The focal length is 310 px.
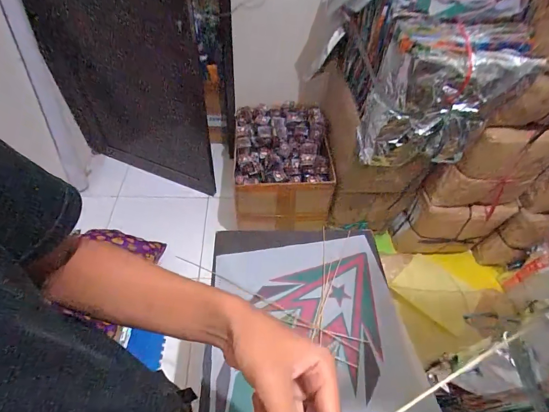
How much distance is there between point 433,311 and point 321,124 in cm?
100.7

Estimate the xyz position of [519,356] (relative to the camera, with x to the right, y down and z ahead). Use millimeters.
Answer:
(390, 240, 497)

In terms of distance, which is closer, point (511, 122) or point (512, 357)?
point (512, 357)

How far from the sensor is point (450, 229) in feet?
4.82

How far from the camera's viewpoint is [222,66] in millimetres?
1522

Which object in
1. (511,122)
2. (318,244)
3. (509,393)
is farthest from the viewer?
(511,122)

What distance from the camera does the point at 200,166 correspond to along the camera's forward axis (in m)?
1.84

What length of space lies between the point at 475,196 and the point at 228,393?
125.8 cm

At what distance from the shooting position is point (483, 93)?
863 millimetres

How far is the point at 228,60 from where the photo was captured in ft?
4.83

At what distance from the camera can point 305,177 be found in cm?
138.2

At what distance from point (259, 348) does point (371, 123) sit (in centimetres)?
91.8

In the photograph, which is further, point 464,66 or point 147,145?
point 147,145

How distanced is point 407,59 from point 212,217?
134.9cm

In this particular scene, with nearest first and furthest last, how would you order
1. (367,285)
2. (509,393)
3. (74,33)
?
(509,393) < (367,285) < (74,33)

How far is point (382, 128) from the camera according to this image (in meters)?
0.99

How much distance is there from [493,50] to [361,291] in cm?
71.8

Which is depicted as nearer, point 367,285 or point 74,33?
point 367,285

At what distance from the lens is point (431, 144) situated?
3.300 ft

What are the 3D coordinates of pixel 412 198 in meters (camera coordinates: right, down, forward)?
(0.623, -0.034, 1.412)

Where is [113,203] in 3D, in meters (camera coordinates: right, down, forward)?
(-0.957, -0.012, 1.854)

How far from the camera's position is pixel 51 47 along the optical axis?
1322 millimetres

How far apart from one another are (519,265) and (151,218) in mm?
1957
